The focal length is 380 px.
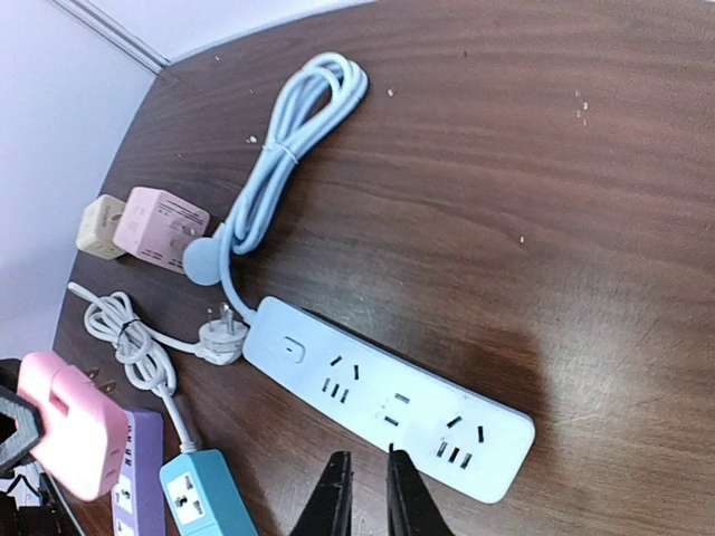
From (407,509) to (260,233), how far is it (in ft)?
0.77

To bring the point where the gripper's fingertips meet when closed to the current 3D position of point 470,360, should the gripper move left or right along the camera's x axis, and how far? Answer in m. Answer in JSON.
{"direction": "right", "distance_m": 0.055}

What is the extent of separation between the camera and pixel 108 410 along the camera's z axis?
12.7 centimetres

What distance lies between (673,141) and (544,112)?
8.5 cm

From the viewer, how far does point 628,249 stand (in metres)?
0.17

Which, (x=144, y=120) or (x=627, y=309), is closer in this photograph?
(x=627, y=309)

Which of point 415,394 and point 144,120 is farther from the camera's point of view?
point 144,120

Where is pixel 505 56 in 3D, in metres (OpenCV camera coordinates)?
(0.103, -0.152, 0.233)

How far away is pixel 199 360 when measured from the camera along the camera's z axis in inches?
11.12

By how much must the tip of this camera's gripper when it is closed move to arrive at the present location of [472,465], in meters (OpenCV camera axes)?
(0.047, 0.035, 0.057)

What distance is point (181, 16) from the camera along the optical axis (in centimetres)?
44.0

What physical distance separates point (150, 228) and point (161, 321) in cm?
9.7

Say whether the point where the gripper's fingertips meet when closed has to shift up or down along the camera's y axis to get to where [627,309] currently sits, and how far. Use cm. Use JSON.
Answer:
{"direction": "up", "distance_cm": 3.2}

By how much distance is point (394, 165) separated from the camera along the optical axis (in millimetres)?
248

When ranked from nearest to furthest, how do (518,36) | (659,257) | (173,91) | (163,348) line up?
(659,257), (518,36), (163,348), (173,91)

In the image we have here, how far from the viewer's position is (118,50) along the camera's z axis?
512mm

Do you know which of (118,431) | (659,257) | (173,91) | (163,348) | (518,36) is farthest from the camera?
(173,91)

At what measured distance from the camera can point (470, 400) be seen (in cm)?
15.9

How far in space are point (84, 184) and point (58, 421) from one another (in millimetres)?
559

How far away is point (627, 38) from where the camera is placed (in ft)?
0.63

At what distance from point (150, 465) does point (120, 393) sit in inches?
4.19

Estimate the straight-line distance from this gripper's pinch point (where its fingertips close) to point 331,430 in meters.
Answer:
0.13

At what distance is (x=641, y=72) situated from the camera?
0.18 m

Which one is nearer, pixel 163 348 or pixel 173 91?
pixel 163 348

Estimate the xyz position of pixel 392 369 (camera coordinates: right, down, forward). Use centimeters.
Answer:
(1.4, 5.0, 18.0)

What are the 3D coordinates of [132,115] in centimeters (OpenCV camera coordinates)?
(-42.0, -27.3, 56.5)

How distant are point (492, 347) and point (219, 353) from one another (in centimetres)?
18.0
